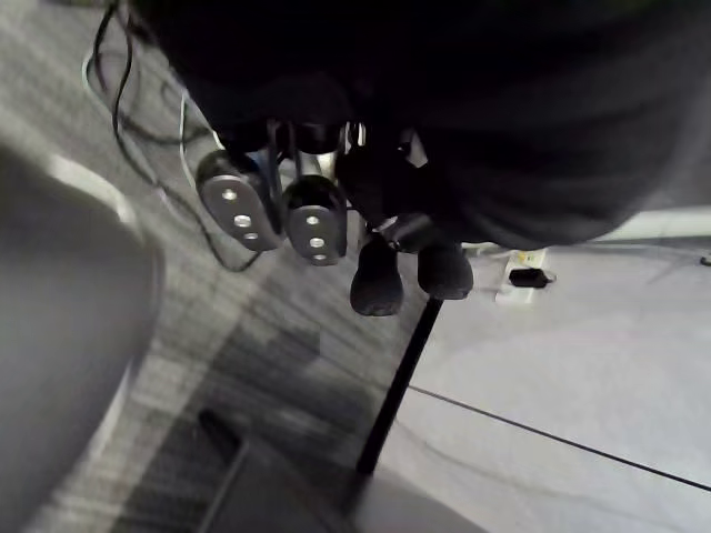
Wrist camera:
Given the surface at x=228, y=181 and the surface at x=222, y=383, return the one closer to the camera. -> surface at x=228, y=181
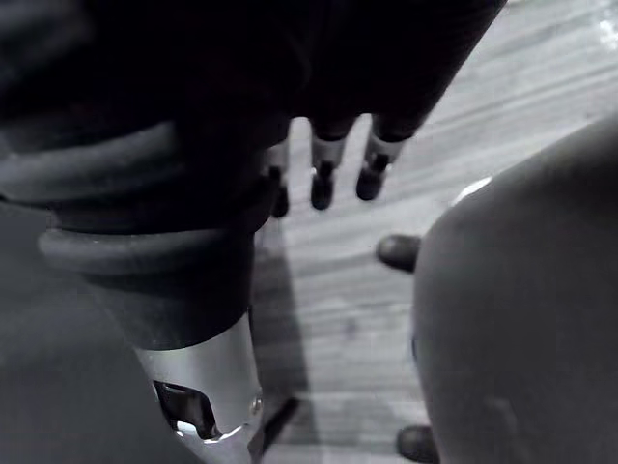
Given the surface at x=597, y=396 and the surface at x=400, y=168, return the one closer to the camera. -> surface at x=597, y=396
